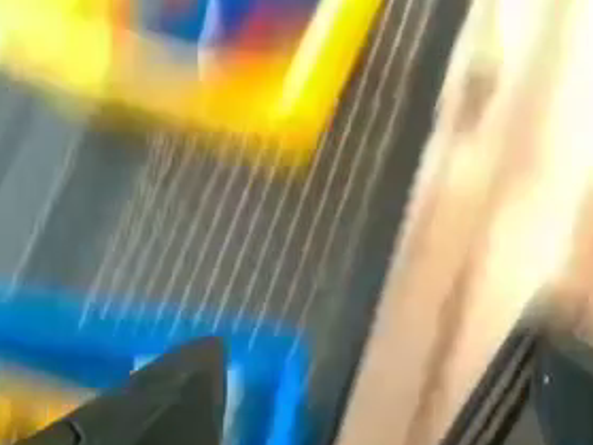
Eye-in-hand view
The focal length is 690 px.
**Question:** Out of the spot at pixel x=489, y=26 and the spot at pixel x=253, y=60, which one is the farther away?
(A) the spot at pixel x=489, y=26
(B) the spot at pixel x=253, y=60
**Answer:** (A) the spot at pixel x=489, y=26

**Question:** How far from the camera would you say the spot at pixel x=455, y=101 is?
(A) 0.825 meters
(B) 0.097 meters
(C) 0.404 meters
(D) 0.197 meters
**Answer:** (C) 0.404 meters

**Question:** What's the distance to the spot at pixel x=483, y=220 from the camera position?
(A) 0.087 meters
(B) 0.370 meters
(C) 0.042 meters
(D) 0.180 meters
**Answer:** (B) 0.370 meters

